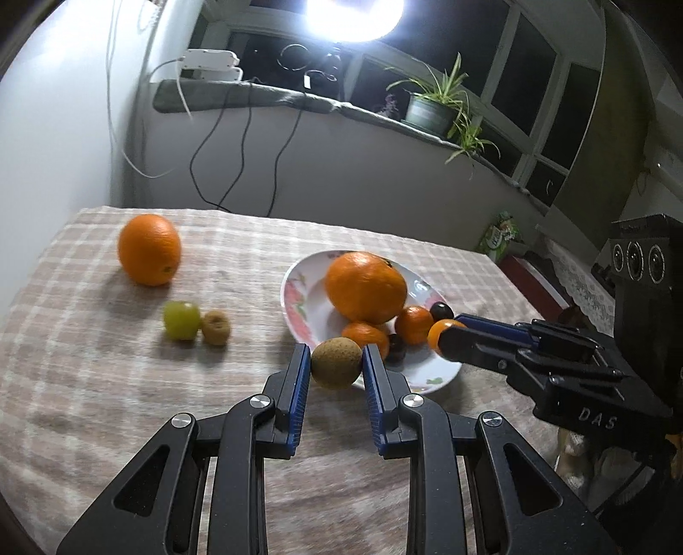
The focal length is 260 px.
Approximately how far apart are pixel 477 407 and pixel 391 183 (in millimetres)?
616

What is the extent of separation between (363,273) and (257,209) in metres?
0.507

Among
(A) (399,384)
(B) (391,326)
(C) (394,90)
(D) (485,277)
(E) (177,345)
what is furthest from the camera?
(C) (394,90)

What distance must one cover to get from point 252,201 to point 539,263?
3.866 ft

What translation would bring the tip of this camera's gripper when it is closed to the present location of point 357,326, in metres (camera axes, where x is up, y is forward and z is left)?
(0.003, 0.065, -0.016)

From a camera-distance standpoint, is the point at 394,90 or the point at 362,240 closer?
the point at 362,240

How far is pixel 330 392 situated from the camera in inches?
7.29

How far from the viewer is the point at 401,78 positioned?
3.418 ft

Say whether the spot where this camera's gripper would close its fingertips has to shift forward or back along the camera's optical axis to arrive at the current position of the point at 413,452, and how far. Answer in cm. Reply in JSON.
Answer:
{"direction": "back", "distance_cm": 6.6}

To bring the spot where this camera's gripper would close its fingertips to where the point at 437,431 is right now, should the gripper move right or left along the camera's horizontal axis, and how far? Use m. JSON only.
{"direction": "right", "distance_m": 0.029}

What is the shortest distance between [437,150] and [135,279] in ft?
2.453

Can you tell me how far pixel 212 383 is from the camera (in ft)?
0.528

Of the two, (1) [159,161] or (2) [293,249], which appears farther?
(1) [159,161]

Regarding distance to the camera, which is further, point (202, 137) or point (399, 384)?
point (202, 137)

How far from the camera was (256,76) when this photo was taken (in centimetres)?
96.0

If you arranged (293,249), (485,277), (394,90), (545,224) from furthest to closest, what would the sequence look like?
(394,90)
(545,224)
(485,277)
(293,249)

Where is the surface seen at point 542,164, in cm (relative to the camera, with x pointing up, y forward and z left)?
(100.2, 151.1, -172.6)

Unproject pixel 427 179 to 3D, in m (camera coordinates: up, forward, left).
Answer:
(0.306, 0.693, -0.268)

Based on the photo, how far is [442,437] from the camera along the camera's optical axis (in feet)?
0.196

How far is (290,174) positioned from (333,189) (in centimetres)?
12.2

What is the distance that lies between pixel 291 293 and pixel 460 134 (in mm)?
600

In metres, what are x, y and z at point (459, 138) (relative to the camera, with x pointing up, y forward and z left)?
(0.393, 0.574, -0.333)

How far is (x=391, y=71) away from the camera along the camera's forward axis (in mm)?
1014

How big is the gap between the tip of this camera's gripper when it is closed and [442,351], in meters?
0.058

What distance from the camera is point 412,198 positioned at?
72.7 cm

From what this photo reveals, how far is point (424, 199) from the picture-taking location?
740 mm

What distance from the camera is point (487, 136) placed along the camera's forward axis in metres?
1.394
